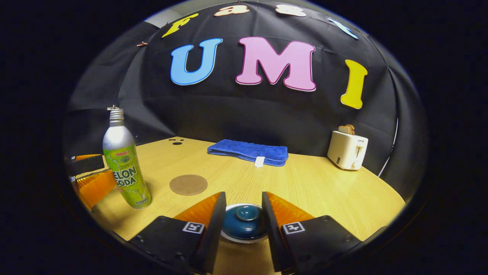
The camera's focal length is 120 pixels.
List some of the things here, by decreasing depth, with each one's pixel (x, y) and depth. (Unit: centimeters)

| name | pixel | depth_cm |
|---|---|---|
| blue letter U | [179, 75] | 52.0 |
| blue towel | [273, 156] | 51.1 |
| pink letter M | [296, 54] | 39.3 |
| round brown coaster | [186, 184] | 26.3 |
| blue lidded bowl | [243, 223] | 10.4 |

